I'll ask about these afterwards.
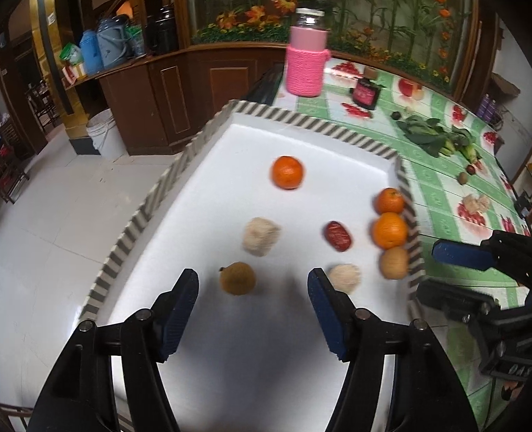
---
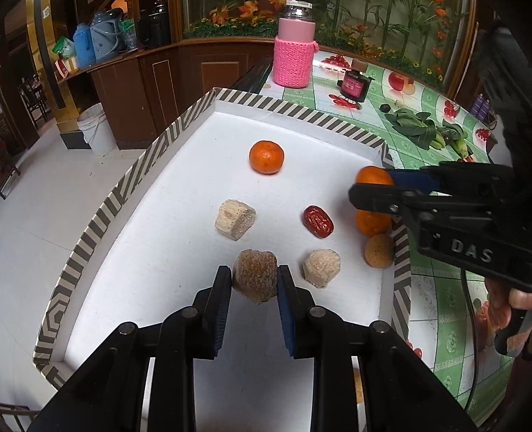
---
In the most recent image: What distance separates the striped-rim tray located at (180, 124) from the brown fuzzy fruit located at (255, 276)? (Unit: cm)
16.1 centimetres
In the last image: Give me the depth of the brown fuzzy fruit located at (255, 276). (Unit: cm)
10.9 centimetres
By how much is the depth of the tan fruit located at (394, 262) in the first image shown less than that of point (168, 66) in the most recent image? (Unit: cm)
78.1 centimetres
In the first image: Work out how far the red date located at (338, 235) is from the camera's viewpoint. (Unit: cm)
16.9 centimetres
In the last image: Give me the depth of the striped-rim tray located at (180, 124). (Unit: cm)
18.1 centimetres
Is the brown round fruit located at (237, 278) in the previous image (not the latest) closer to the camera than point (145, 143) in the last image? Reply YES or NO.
YES
